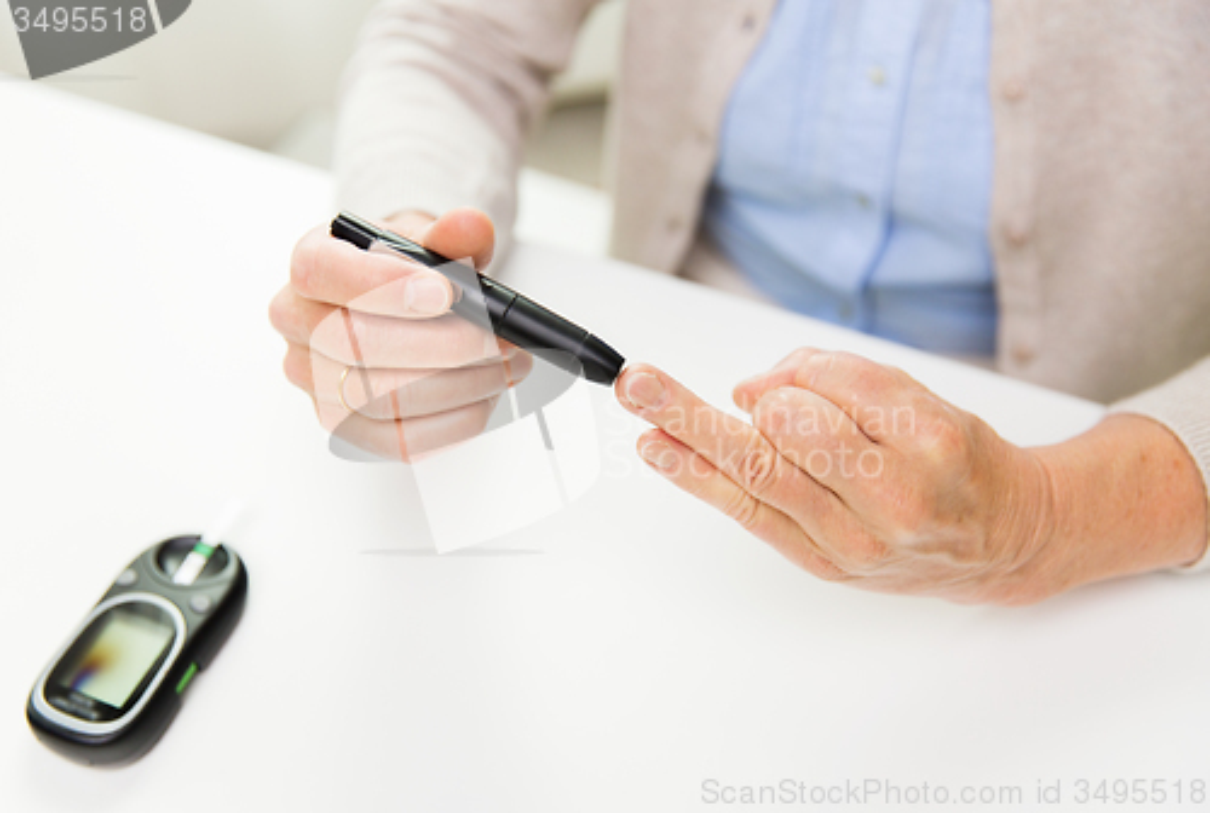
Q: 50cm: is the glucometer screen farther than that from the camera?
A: No
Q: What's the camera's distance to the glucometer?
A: Approximately 37.1cm.
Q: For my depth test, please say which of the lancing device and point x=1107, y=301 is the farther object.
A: That would be point x=1107, y=301.
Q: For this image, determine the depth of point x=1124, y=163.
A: It's about 52.1cm away.
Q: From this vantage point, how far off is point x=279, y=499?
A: Approximately 42.8cm.
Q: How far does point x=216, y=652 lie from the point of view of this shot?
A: It's roughly 38.5cm from the lens.
